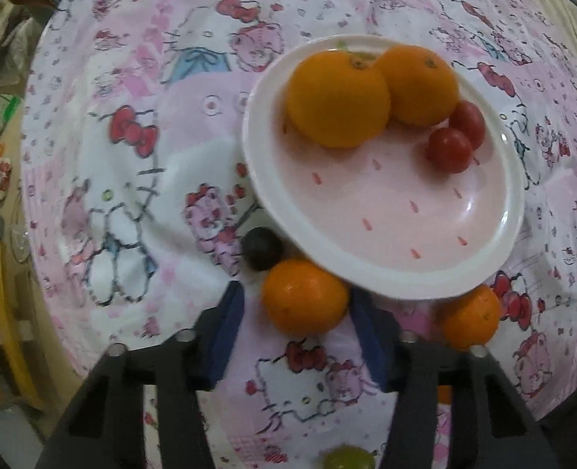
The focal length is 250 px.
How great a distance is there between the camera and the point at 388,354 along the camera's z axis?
7.0 cm

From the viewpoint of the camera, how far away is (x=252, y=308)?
132 millimetres

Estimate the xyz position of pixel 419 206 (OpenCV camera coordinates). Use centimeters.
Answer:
(8.3, -1.7, 14.2)

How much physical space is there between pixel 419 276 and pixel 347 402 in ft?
0.281

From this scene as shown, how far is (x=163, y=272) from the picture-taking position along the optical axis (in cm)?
13.1

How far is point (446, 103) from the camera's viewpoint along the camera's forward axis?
0.117 meters

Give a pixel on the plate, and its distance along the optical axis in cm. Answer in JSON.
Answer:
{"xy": [375, 265], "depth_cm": 11.7}

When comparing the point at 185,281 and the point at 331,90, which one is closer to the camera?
the point at 331,90

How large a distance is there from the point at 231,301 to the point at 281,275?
0.082ft

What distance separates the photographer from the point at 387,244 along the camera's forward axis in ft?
0.436

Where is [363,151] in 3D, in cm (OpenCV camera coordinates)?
(4.8, -5.3, 14.9)

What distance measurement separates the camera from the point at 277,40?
6.08 inches

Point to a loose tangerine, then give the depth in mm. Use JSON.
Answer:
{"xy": [305, 297], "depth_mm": 104}

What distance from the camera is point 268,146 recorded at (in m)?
0.130

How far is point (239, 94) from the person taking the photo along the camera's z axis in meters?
0.146

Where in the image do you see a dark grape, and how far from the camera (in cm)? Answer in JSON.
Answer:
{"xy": [261, 248], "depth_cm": 12.5}

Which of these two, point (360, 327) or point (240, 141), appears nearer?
point (360, 327)

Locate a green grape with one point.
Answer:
(349, 467)

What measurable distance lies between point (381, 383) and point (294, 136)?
5.32 inches

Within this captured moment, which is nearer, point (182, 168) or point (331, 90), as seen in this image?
point (331, 90)

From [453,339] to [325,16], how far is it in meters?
0.268
